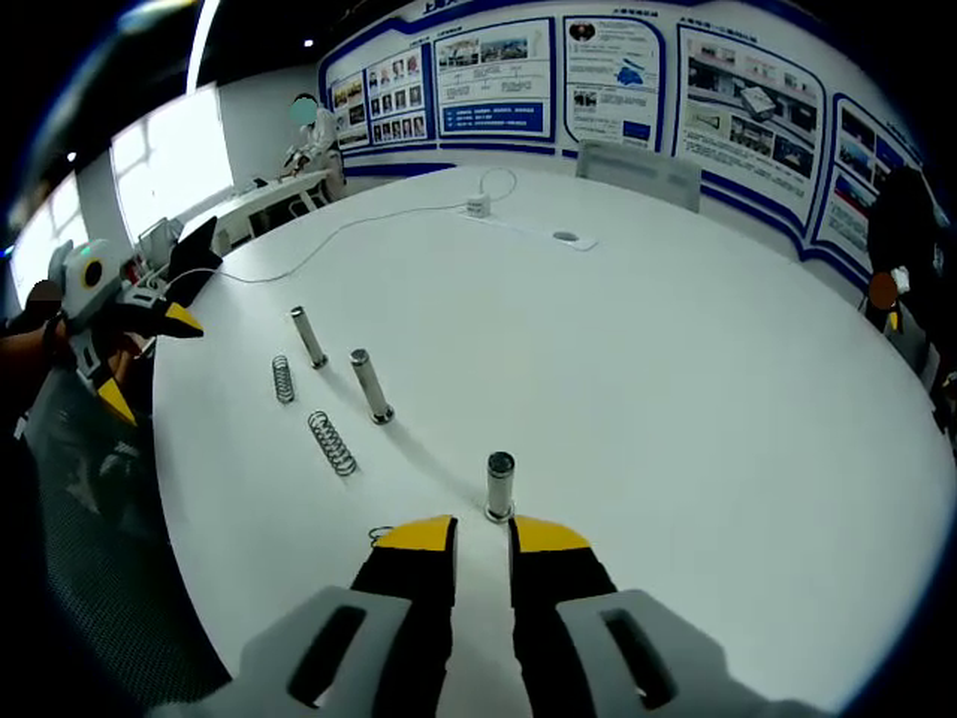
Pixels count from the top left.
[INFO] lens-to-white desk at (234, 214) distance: 133.0 cm
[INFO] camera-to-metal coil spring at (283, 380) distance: 22.8 cm
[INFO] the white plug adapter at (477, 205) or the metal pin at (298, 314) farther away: the white plug adapter
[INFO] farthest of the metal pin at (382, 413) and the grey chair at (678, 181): the grey chair
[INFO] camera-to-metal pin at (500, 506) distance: 14.7 cm
